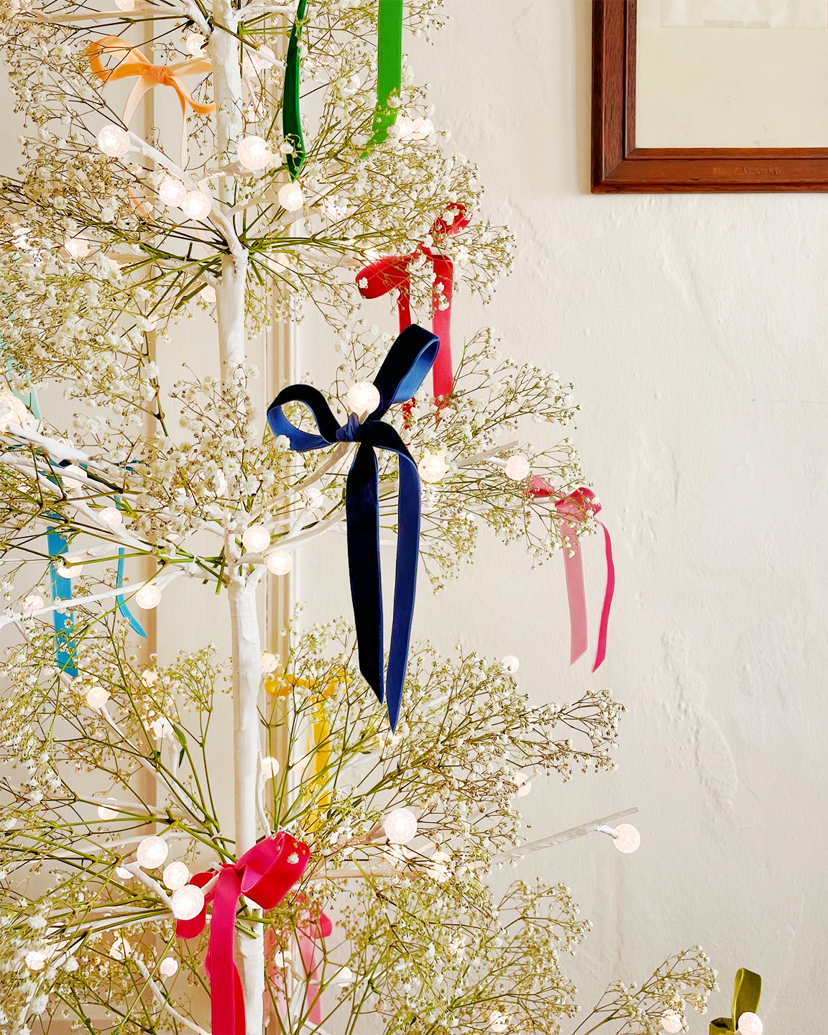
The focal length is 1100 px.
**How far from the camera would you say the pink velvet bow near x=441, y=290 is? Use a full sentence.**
The distance between the lens and the pink velvet bow near x=441, y=290 is 65.6 centimetres.

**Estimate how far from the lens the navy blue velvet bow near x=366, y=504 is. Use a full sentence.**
The distance between the lens and the navy blue velvet bow near x=366, y=504 is 54.6 centimetres.

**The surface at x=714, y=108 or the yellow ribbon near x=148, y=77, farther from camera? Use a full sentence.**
In this photo, of the surface at x=714, y=108 and the yellow ribbon near x=148, y=77, the more distant one is the surface at x=714, y=108.

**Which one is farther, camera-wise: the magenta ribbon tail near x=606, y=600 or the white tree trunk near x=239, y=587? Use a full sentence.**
Depth comparison of the magenta ribbon tail near x=606, y=600 and the white tree trunk near x=239, y=587: the farther is the magenta ribbon tail.

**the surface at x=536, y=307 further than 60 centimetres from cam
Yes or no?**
Yes

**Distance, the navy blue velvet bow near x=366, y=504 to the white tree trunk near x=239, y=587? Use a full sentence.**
distance from the navy blue velvet bow near x=366, y=504 to the white tree trunk near x=239, y=587 is roughly 15.7 centimetres

